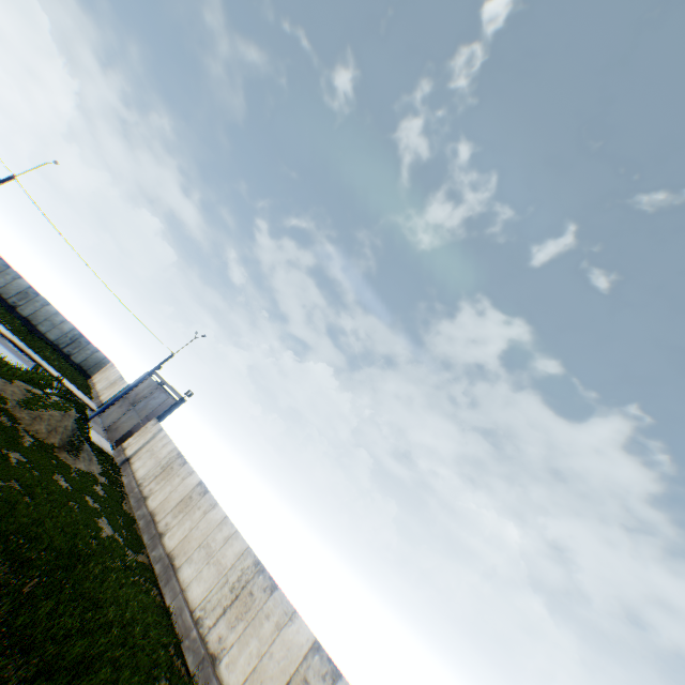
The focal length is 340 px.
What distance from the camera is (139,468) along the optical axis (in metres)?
22.7

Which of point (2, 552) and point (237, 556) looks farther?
point (237, 556)

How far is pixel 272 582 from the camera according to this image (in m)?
12.9

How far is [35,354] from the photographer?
31000mm

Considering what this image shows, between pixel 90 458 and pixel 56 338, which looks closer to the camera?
pixel 90 458

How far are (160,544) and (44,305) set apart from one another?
3688cm

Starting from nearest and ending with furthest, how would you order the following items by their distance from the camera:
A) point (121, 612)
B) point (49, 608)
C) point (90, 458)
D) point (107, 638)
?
point (49, 608), point (107, 638), point (121, 612), point (90, 458)

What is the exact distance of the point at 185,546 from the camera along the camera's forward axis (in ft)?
52.5

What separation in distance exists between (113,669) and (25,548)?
406cm

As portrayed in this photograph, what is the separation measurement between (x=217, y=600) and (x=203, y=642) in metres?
1.25

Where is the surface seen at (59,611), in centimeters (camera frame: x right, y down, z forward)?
(-714, 679, 864)

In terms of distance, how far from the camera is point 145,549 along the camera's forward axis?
17.1 meters

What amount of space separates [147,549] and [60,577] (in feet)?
27.1

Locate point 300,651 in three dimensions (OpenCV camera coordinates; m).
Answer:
(-1.34, 9.77, 10.84)

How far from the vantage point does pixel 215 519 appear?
16.5m

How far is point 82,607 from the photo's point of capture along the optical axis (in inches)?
377

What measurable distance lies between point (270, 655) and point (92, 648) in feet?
17.0

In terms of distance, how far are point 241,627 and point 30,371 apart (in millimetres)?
17528

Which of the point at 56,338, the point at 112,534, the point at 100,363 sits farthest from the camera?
the point at 100,363

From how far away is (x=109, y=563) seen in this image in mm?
12711

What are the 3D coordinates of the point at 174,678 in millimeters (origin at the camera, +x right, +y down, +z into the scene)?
(-5204, 10424, 10641)

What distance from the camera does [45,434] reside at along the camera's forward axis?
17422 millimetres

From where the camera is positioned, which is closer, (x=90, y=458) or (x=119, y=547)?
(x=119, y=547)
